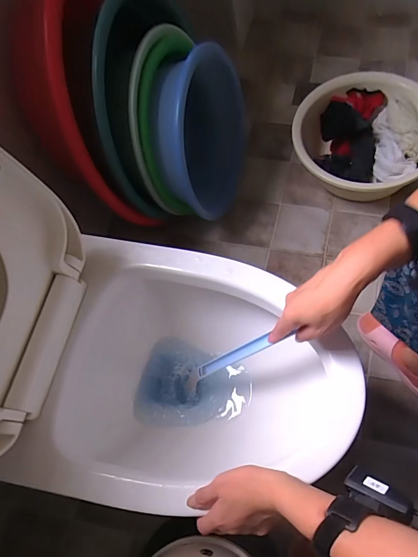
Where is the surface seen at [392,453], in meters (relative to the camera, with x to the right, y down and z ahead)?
(0.405, 0.389, 0.680)

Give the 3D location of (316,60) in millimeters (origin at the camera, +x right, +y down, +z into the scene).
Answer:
(361, -673, 1225)

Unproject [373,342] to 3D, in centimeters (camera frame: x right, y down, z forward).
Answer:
(38.7, 15.4, 77.1)

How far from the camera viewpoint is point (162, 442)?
591mm

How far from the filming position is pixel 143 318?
25.76 inches

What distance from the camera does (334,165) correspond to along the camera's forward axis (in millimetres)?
974

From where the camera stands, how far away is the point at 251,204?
105.3cm

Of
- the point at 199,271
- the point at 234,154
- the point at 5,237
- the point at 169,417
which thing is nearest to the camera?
the point at 5,237

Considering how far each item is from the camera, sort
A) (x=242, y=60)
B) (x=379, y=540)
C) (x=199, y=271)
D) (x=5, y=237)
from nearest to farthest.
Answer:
(x=379, y=540)
(x=5, y=237)
(x=199, y=271)
(x=242, y=60)

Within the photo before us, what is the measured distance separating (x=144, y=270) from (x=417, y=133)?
2.566 ft

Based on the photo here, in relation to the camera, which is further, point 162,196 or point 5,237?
point 162,196

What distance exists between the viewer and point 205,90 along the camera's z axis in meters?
0.944

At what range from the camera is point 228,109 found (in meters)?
1.021

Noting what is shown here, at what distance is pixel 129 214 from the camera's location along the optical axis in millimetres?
930

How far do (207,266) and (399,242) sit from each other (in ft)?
0.946

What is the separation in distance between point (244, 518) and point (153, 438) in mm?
275

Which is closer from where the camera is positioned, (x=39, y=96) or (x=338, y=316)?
(x=338, y=316)

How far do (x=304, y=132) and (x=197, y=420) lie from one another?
828 mm

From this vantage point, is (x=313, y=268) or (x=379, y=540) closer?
(x=379, y=540)

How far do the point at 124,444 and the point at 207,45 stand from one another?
81.2cm

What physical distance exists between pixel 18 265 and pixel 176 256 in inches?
7.96

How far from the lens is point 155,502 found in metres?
0.423

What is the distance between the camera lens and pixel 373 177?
39.36 inches
